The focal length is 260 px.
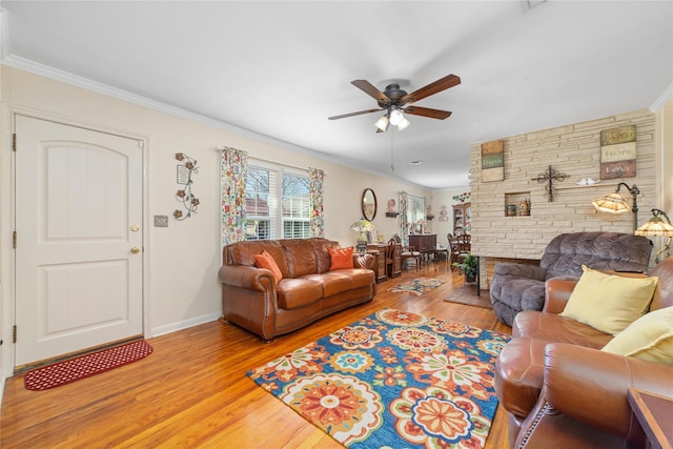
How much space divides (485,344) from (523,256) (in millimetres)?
2039

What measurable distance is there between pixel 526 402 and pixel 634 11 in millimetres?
2398

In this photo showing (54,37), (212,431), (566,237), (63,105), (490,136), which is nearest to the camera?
(212,431)

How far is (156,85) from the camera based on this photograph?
2.49 m

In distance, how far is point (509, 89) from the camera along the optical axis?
2.59m

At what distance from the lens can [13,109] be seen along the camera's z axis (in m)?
2.07

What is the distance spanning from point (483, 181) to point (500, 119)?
1.12 m

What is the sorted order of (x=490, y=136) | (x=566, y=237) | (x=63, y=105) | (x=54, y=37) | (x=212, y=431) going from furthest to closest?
(x=490, y=136), (x=566, y=237), (x=63, y=105), (x=54, y=37), (x=212, y=431)

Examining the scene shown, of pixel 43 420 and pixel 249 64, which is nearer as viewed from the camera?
pixel 43 420

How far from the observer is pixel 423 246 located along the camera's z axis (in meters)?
7.70

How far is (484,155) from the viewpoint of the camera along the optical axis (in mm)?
4160

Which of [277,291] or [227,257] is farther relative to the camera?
[227,257]

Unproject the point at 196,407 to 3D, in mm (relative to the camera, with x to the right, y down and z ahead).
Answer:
(-885, 1154, 1656)

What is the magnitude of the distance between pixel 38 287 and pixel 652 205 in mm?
6274

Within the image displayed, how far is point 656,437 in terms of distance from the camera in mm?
551

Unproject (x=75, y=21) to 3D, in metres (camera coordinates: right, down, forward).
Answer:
(-1.72, -1.34, 1.73)

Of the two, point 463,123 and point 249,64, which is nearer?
point 249,64

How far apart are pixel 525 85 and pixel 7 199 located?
178 inches

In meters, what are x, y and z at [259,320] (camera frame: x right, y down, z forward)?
(-0.77, 0.95, 2.62)

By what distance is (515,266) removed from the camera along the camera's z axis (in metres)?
3.09

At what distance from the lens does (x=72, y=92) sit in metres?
2.34

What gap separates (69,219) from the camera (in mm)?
2314

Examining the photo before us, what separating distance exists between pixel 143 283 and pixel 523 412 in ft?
10.6
